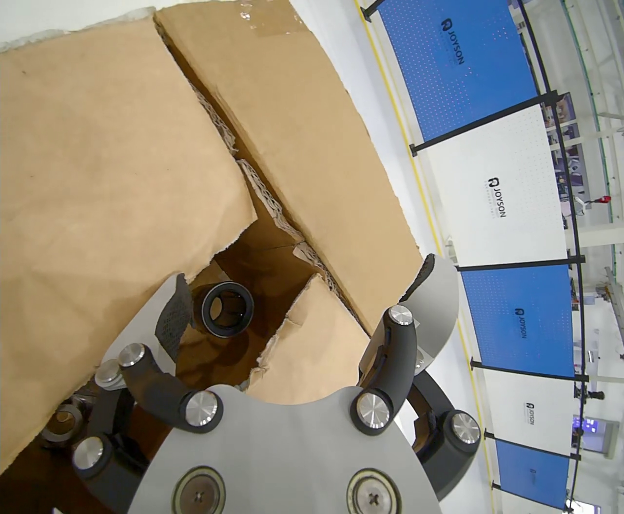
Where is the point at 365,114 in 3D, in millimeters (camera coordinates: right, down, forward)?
(584, -1104, 1802)

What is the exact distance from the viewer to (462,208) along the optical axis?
225.2 cm

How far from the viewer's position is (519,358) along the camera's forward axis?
2.438 meters

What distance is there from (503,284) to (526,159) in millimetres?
1260

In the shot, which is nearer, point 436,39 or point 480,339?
point 436,39

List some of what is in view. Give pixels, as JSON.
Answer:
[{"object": "dark tape roll", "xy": [62, 421]}, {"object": "box", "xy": [98, 145]}]

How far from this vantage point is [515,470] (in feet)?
9.589

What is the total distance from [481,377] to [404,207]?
268.0 cm

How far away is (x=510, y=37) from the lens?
59.31 inches

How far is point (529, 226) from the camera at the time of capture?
1.932 meters

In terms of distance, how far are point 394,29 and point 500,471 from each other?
6.045m

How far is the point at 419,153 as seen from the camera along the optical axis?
2.304 m

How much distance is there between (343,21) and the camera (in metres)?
1.787

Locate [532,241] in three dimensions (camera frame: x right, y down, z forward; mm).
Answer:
(2251, -108, 1962)

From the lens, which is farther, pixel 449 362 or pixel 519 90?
pixel 449 362

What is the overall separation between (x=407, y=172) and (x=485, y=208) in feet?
2.825

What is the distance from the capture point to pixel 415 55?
77.78 inches
